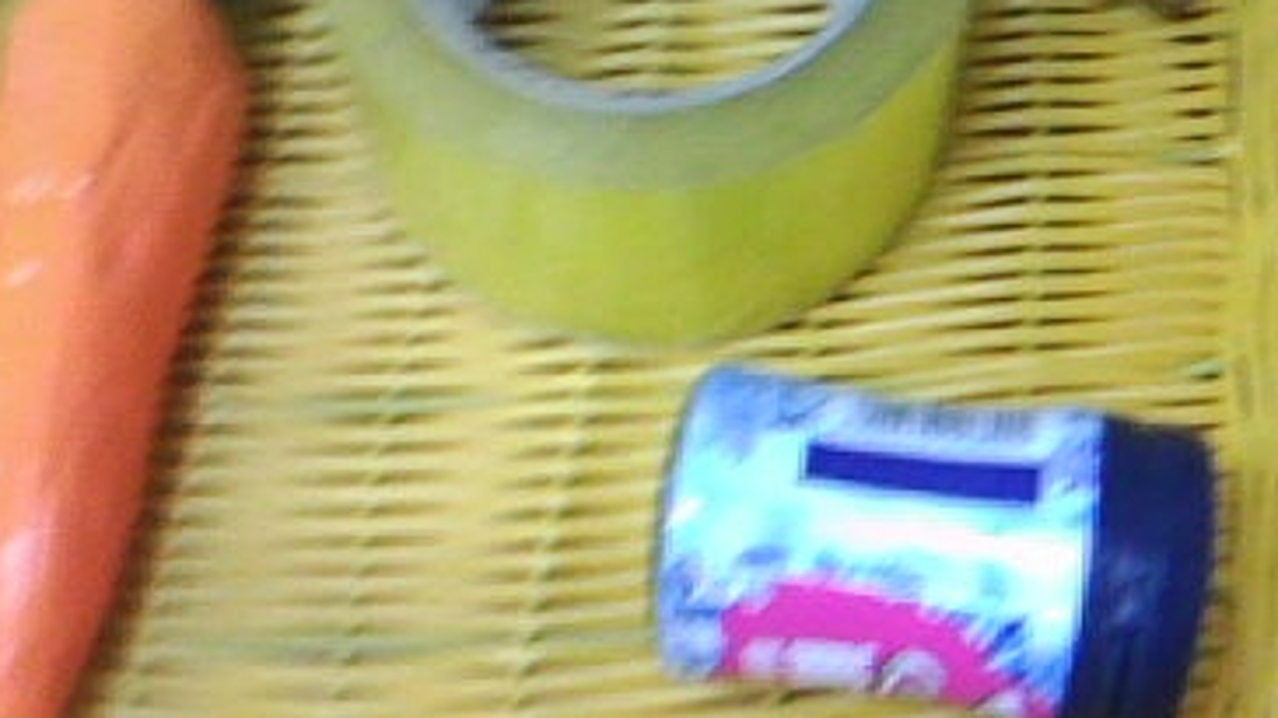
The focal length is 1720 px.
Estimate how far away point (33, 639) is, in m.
0.272
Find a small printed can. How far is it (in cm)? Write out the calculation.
Pixel: (933, 548)
Edges: (659, 521), (1209, 585)
Size in the image = √((1209 − 659)² + (585 − 521)²) = 554 px
Actual size ≈ 7.8 cm
Distance from the camera = focal length × actual size / size in the image = 1720 × 7.8 / 554 = 24.2 cm
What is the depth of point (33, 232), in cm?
28.6
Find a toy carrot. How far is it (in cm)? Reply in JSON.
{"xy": [78, 295], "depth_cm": 28.4}
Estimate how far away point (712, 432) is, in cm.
24.9
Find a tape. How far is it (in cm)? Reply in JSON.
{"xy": [653, 29], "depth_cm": 34.0}
